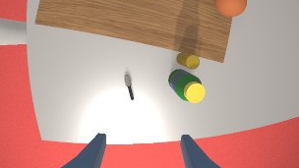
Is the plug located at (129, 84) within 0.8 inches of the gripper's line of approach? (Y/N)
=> N
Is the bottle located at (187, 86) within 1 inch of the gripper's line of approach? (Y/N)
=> N
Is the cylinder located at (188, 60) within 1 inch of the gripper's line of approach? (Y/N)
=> N
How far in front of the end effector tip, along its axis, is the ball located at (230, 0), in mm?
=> 162 millimeters
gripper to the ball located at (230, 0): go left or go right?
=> Right
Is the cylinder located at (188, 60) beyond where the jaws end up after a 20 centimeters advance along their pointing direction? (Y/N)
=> N
